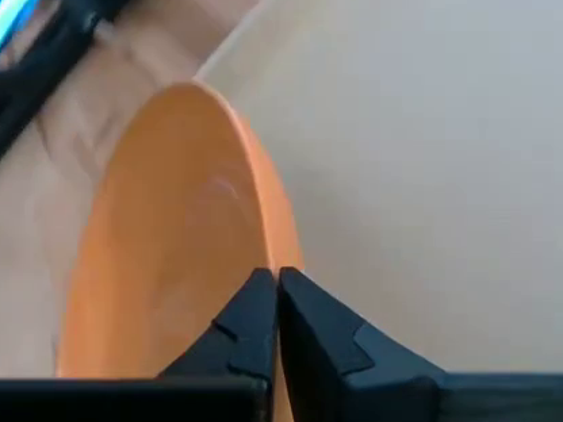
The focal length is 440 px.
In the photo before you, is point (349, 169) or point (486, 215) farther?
point (349, 169)

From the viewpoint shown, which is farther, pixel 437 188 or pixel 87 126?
pixel 87 126

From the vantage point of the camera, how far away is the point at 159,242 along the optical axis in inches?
7.71

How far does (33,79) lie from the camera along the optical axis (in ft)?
1.413

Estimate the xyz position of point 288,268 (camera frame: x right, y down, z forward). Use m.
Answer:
(0.001, 0.014, 0.105)

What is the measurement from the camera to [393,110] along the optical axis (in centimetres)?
25.0

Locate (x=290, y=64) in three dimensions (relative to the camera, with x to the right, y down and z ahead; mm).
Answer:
(5, -98, 295)

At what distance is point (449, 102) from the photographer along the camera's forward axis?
237mm

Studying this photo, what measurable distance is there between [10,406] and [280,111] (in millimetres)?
267

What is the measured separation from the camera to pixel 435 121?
237mm

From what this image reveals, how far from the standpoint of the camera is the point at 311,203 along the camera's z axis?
0.254 m

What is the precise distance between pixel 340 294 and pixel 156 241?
0.097m

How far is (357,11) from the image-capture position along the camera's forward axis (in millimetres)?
284

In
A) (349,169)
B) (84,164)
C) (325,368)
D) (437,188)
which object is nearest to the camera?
(325,368)

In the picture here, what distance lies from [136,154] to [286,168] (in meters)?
0.101

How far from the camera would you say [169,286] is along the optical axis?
189 millimetres

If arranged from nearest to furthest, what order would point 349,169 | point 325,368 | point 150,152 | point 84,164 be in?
point 325,368, point 150,152, point 349,169, point 84,164

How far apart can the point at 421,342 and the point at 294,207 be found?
9.9 cm

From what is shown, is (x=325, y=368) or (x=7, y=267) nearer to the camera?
(x=325, y=368)

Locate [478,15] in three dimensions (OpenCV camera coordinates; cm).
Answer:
(10.5, -10.5, 24.6)

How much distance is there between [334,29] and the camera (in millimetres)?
288

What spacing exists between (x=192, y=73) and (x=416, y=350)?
259 mm

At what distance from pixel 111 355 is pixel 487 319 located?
0.541 feet
